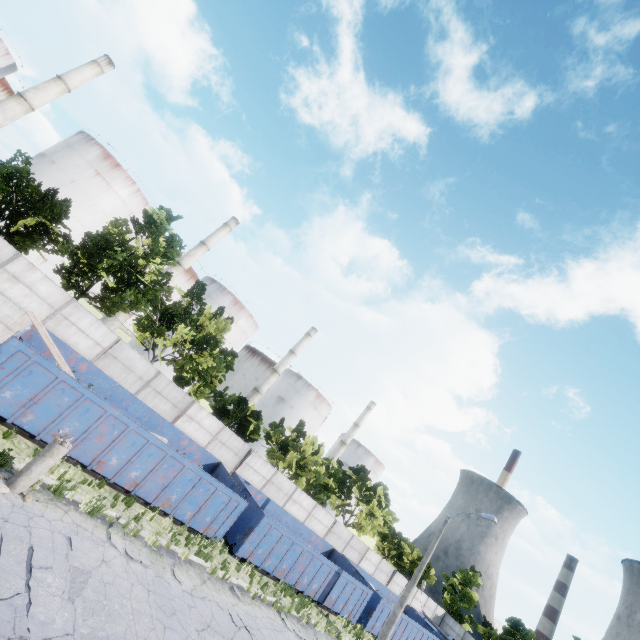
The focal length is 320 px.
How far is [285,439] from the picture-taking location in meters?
29.3

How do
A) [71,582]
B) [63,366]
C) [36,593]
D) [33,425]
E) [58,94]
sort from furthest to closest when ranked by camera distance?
[58,94]
[63,366]
[33,425]
[71,582]
[36,593]

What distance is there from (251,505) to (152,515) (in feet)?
19.0

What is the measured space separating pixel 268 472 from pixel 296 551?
6981mm

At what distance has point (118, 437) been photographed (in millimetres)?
12070

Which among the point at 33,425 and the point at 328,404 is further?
the point at 328,404

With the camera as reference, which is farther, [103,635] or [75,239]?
[75,239]

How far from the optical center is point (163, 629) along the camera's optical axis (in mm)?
8312

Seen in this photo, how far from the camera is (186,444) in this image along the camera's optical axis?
58.2 feet

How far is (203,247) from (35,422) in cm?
4050

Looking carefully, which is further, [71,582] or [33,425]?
[33,425]

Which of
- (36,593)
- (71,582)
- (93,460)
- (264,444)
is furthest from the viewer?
(264,444)

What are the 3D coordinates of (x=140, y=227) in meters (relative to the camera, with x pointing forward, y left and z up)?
(19.69, 11.04, 5.69)

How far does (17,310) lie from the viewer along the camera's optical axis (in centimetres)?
1535

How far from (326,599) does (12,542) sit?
59.6ft

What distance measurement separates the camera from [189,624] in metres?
9.22

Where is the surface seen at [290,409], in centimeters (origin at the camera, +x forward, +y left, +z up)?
(6100, 562, -1706)

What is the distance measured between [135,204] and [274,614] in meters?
47.8

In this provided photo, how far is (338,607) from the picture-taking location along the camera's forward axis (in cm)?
1967

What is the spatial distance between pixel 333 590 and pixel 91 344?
20.0 metres

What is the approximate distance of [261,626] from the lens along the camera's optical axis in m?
12.1

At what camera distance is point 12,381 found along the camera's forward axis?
10.3 meters

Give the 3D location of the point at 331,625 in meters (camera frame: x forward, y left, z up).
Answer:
(16.81, -0.60, -16.05)
